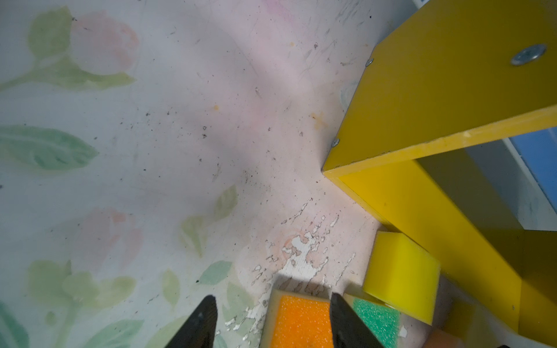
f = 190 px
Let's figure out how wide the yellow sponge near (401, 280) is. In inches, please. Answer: Approximately 3.2 in
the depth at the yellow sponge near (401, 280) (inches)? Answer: Approximately 7.8 in
